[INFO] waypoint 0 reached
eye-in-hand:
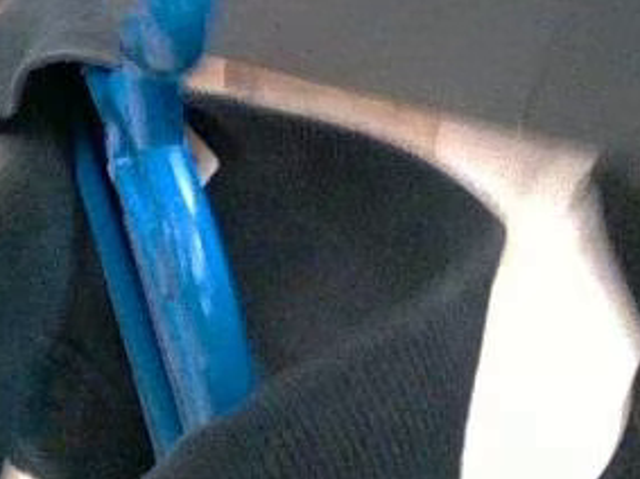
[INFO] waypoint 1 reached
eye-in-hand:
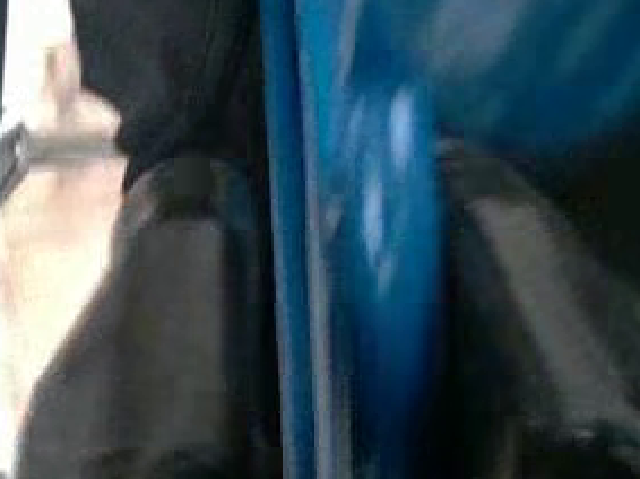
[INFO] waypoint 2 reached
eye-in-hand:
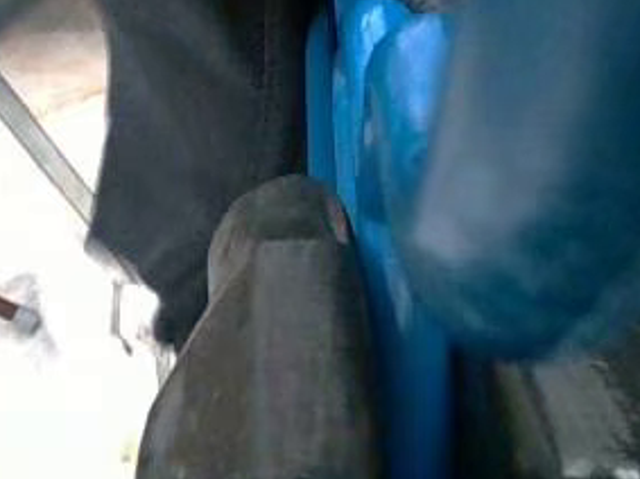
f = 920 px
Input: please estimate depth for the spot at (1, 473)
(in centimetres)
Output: 94.4 centimetres.
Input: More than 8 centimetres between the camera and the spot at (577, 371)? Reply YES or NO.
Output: NO.
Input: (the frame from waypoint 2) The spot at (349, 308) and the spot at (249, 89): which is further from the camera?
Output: The spot at (249, 89).
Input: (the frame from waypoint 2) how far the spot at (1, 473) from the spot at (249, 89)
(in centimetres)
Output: 92.3 centimetres.
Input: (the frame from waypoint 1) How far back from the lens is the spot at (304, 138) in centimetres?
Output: 11.4 centimetres.
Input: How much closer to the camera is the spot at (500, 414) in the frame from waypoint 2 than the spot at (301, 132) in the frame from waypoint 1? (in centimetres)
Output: 5.5 centimetres.
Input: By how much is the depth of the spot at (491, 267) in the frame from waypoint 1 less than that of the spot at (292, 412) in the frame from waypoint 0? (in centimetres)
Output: 2.3 centimetres.
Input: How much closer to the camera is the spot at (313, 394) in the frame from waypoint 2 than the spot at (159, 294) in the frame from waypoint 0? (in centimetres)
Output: 5.4 centimetres.
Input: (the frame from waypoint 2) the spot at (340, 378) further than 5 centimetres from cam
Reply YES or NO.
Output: YES.
